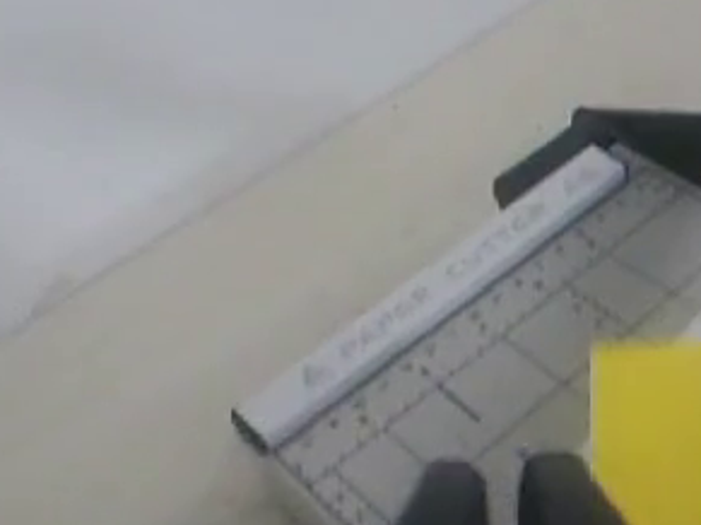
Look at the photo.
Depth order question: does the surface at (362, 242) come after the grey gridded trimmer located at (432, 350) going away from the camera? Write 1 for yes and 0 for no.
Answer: 1
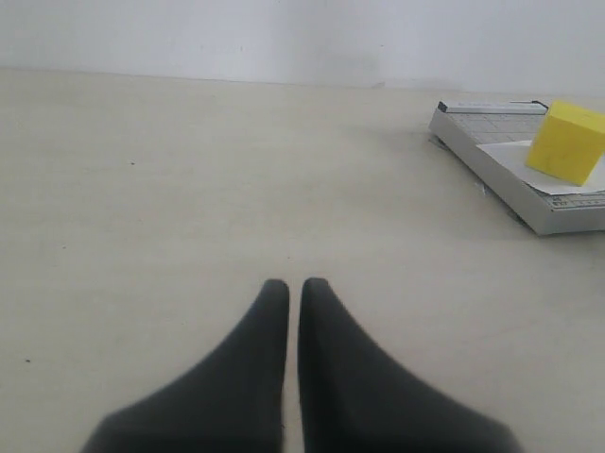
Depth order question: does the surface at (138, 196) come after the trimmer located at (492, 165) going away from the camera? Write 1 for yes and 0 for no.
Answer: 0
